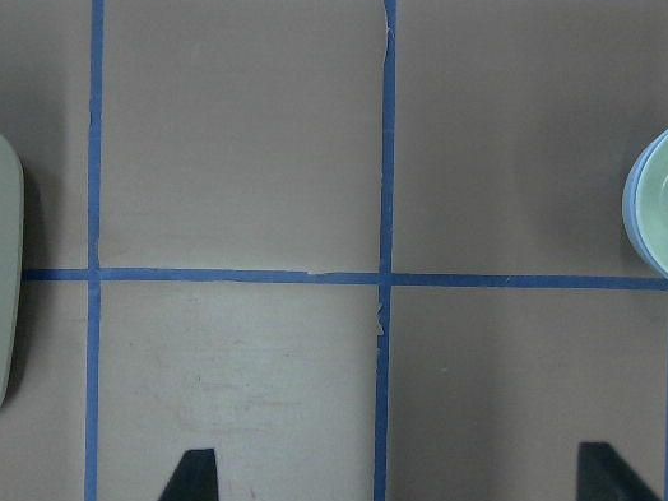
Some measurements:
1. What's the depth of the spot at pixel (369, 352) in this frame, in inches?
roughly 19.2in
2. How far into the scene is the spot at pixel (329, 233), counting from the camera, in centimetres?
roughly 48.6cm
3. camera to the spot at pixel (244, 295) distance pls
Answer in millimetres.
roughly 490mm
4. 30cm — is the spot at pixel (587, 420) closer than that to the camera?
no
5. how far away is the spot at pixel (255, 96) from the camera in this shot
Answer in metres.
roughly 0.485m
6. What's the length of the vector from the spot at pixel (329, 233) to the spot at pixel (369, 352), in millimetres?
roughly 103mm
